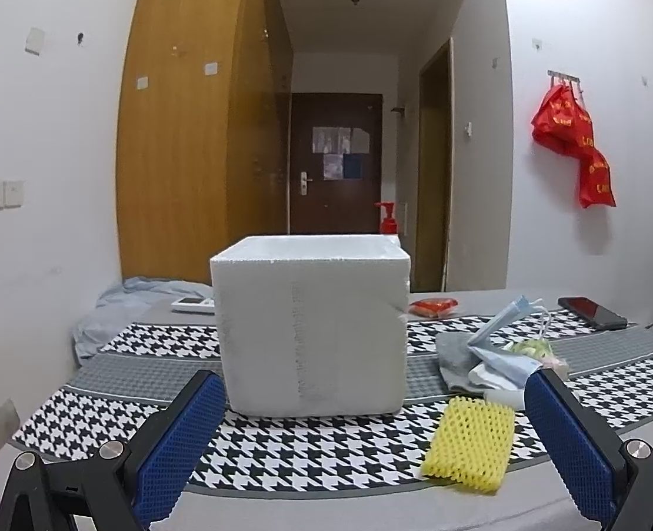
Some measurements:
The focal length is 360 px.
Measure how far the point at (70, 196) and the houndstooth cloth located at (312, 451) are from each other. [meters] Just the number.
1.402
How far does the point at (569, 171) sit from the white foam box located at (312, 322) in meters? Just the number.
1.652
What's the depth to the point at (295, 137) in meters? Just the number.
3.894
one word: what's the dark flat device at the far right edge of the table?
Phone
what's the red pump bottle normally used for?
It's normally used for dispensing a liquid such as soap or lotion by pressing the pump.
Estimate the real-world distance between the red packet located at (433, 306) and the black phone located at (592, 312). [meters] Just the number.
0.313
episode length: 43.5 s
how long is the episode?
The episode is 43.5 s long.
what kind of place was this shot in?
It's an indoor room with white walls, looking toward a hallway and a closed door.
